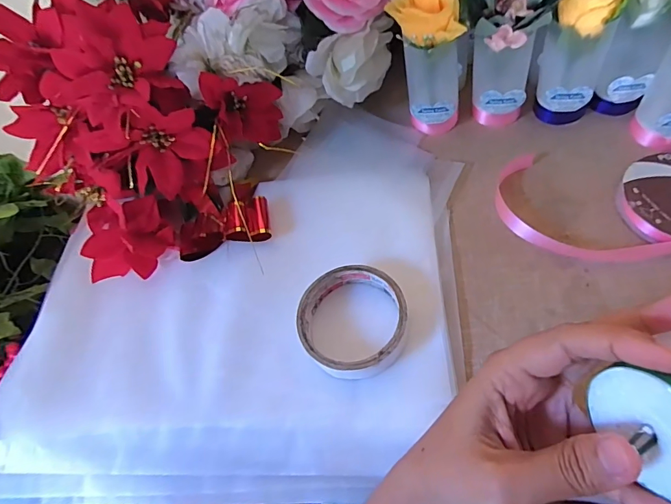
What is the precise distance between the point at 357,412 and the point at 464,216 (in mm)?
198

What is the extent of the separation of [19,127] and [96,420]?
0.264 metres

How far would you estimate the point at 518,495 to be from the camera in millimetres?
166

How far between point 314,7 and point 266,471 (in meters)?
0.386

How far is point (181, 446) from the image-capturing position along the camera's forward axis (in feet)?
1.086

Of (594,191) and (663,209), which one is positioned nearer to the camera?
(663,209)

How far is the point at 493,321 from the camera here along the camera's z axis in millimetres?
331

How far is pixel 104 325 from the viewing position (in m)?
0.390

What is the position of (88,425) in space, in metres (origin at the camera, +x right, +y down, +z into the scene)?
(-0.189, 0.133, 0.350)

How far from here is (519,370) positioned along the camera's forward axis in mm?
183

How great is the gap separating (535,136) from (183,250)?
1.240 feet

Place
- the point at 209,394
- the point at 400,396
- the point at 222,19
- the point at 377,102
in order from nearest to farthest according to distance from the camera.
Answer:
the point at 400,396 → the point at 209,394 → the point at 222,19 → the point at 377,102

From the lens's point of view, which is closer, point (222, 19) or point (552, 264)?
point (552, 264)

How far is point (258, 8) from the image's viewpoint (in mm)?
391

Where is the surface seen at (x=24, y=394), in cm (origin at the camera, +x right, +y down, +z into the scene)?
(-24.3, 11.1, 35.9)

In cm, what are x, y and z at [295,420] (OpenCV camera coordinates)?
(-2.8, 12.3, 31.9)

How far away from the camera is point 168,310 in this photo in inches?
15.47

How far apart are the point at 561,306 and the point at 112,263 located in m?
0.404

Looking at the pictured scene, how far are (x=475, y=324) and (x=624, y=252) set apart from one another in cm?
14.5

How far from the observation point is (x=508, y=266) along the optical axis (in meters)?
0.350

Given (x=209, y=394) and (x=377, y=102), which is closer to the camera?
(x=209, y=394)

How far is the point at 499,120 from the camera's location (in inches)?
17.23

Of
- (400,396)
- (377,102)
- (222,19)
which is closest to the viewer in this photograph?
(400,396)
